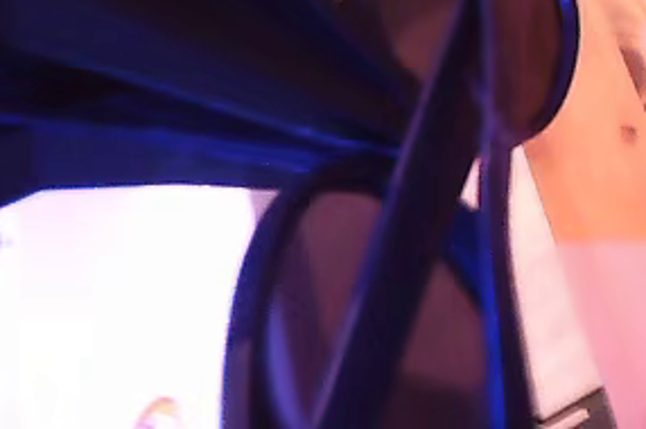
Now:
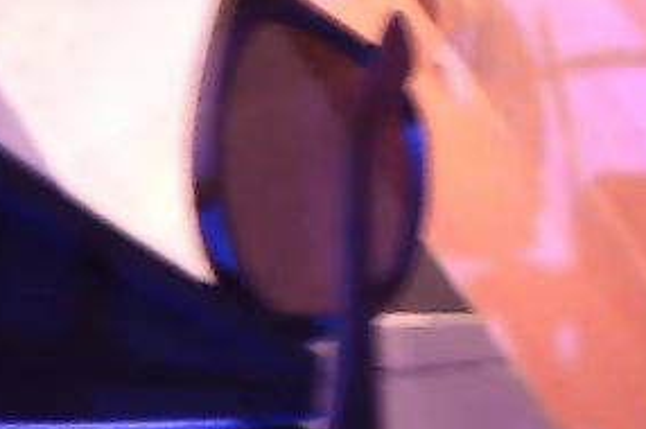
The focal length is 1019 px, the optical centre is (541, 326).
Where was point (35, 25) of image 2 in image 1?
hidden
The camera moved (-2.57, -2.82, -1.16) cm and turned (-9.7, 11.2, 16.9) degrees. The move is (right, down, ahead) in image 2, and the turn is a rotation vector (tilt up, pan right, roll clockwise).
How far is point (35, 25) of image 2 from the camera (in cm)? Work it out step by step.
Same point in image 1: hidden, so can't triangulate
Depth ≈ 36.1 cm
